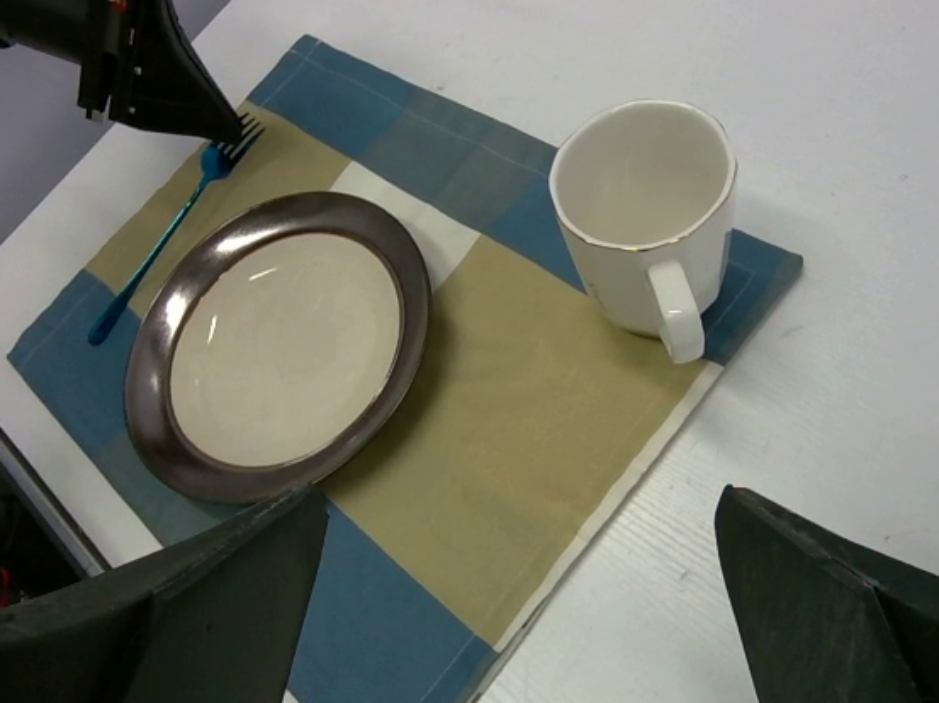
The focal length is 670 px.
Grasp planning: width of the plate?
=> 22.0 centimeters.
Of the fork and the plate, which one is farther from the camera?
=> The fork.
